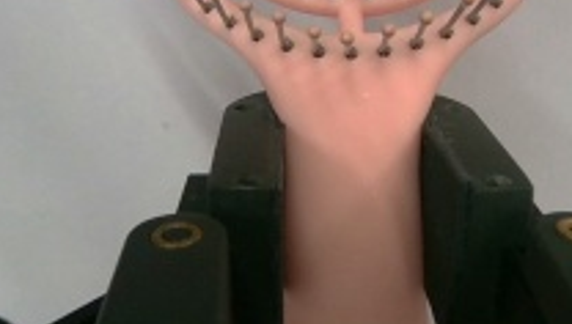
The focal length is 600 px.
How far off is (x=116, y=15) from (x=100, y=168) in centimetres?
4.2

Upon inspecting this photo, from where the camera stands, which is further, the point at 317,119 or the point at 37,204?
the point at 37,204

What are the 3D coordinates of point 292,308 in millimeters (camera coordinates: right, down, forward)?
(1, 23, 93)

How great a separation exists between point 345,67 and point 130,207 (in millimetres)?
74

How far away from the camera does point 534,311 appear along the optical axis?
0.238 feet

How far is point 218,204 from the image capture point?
0.077 metres

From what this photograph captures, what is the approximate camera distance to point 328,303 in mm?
92

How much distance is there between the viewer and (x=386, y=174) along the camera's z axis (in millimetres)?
93

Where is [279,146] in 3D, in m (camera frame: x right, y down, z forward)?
(-0.001, -0.002, 0.088)

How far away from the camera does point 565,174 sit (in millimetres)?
133

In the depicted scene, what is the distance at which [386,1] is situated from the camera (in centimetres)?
9.6

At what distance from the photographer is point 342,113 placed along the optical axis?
0.093 m

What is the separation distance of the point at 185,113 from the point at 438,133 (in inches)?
2.96

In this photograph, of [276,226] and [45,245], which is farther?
[45,245]

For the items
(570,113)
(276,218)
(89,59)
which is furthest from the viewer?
(89,59)

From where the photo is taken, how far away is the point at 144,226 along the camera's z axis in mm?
75

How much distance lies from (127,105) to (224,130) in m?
0.065

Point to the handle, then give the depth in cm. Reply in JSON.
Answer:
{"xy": [353, 281], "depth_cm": 9.2}
